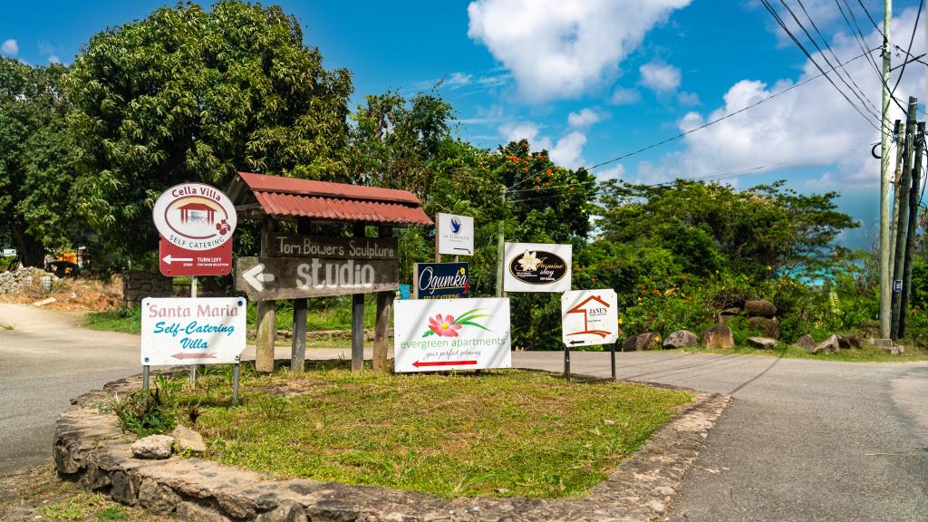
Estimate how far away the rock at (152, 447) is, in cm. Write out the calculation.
Edges: (131, 446), (173, 447)
True size ≈ 30.0 cm
Apparent size = sqrt((173 - 131)^2 + (447 - 446)^2) = 42 px
Focal length ≈ 650 px
Depth = focal length * true size / apparent size = 650 * 30.0 / 42 = 464.3 cm
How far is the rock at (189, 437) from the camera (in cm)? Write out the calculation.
Edges: (171, 434), (207, 448)
True size ≈ 28.8 cm
Apparent size = sqrt((207 - 171)^2 + (448 - 434)^2) = 39 px
Depth = focal length * true size / apparent size = 650 * 28.8 / 39 = 480.0 cm
